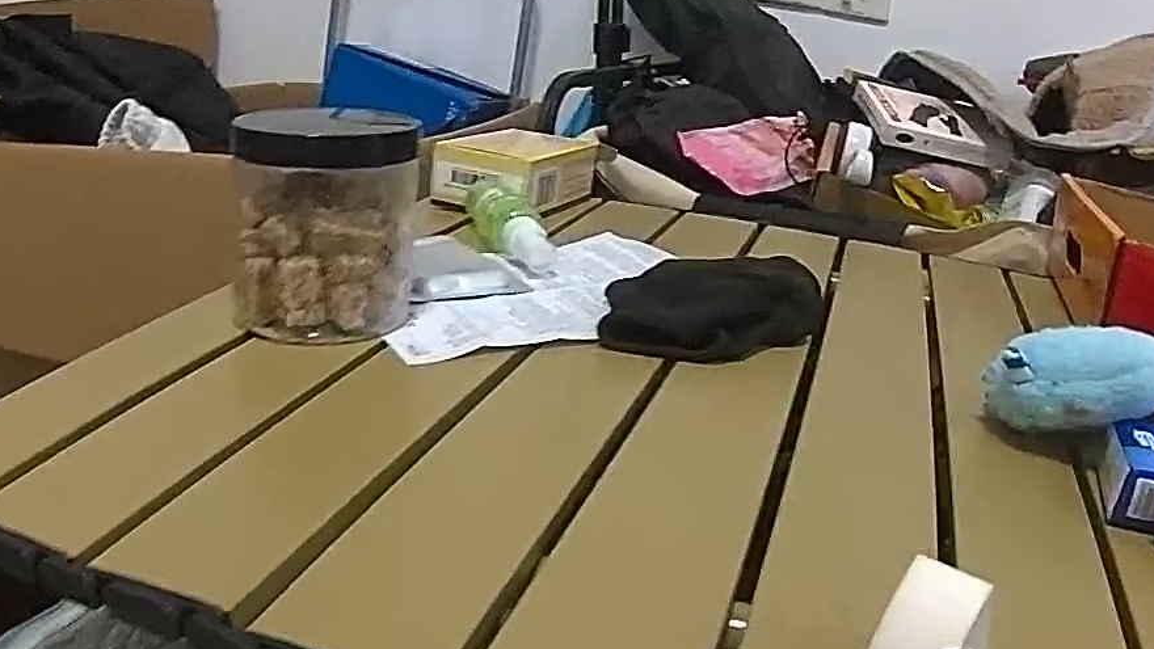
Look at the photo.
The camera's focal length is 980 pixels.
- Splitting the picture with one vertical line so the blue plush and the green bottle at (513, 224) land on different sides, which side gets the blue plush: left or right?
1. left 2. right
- 2
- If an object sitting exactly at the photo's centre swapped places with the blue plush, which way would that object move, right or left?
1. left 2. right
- 2
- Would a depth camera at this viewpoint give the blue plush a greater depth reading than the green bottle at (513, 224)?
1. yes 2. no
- 2
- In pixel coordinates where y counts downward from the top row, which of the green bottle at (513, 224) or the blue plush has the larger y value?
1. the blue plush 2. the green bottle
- 1
